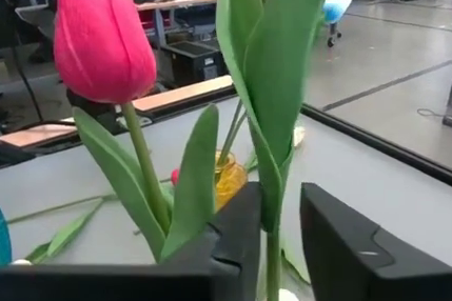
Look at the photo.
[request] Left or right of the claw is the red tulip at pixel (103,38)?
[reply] left
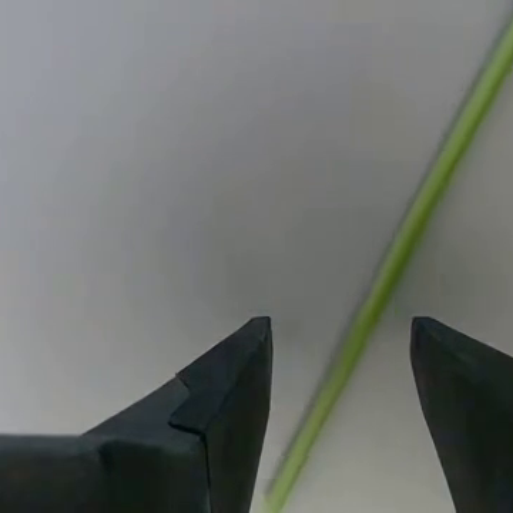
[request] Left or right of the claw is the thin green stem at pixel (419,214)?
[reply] right
